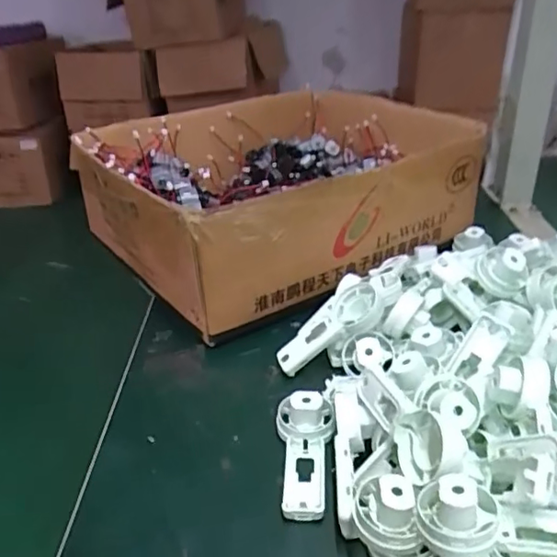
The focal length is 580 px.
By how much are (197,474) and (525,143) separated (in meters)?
0.575

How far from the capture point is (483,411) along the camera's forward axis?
0.365 meters

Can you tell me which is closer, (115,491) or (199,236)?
(115,491)

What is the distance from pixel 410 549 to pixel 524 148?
1.856 feet

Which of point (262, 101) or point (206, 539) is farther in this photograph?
point (262, 101)

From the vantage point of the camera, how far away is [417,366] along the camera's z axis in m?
0.374

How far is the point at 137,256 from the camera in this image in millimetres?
559

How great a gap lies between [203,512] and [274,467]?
0.178ft

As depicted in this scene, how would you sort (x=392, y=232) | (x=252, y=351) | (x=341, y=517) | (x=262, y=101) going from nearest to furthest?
(x=341, y=517) → (x=252, y=351) → (x=392, y=232) → (x=262, y=101)

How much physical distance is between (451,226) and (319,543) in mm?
399

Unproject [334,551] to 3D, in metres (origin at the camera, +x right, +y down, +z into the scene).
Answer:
(0.030, 0.148, 0.314)

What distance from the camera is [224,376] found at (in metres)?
0.466

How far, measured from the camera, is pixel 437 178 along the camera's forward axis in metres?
0.575

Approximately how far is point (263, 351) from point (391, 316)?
117 millimetres

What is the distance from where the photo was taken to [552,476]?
0.276 metres

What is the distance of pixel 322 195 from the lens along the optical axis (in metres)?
0.494

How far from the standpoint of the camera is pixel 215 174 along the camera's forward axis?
729 millimetres

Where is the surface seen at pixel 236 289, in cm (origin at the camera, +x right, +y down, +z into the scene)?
(-3.4, 0.9, 47.6)

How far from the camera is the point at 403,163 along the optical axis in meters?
0.533

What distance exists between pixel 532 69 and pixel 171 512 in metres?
0.611

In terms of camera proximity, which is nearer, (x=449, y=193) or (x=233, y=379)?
(x=233, y=379)

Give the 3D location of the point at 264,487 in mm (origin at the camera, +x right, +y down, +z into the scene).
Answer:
(-9, 131, 365)

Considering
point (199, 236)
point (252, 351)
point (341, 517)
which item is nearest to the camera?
point (341, 517)
